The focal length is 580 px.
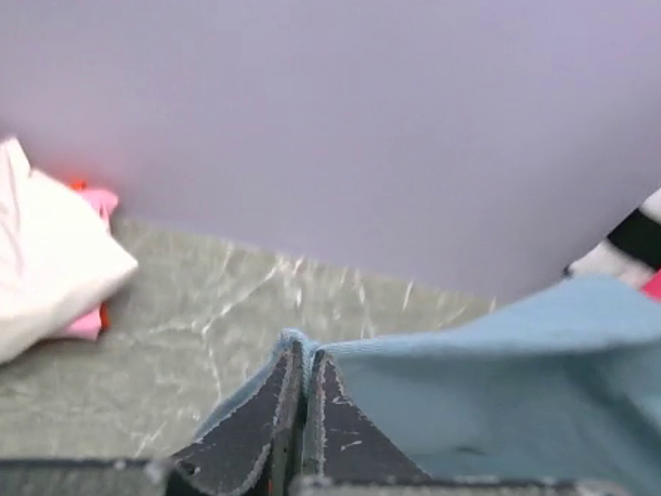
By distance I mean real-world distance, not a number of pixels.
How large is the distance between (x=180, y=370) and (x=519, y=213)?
0.503 m

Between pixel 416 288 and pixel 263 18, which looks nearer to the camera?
pixel 263 18

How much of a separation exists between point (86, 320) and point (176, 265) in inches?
6.62

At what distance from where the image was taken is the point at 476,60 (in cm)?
65.9

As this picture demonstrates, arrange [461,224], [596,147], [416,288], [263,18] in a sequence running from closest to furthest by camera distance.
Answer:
[263,18], [596,147], [461,224], [416,288]

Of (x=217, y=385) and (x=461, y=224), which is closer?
(x=217, y=385)

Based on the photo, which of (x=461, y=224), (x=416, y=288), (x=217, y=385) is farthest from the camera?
(x=416, y=288)

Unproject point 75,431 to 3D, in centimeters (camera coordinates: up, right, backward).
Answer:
(-18.9, -26.4, -58.6)

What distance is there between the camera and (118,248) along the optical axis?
66.2 cm

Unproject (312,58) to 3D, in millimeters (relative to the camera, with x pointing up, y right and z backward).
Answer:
(206, -19, -653)

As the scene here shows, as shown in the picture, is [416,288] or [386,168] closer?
[386,168]

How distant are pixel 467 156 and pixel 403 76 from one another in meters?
0.144

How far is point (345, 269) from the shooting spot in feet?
2.858

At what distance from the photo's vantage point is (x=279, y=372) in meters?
0.124

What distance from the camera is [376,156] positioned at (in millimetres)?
745

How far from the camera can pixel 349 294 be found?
2.766 ft

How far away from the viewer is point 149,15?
61.4 cm

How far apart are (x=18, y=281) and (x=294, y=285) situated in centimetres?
35.2

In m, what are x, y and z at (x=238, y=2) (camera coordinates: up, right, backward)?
(0.248, -0.093, -0.607)

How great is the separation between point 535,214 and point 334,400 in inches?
30.62

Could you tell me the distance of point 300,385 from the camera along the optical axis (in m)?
0.116

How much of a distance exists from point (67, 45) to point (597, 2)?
55.8 cm

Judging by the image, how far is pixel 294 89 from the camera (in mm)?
677
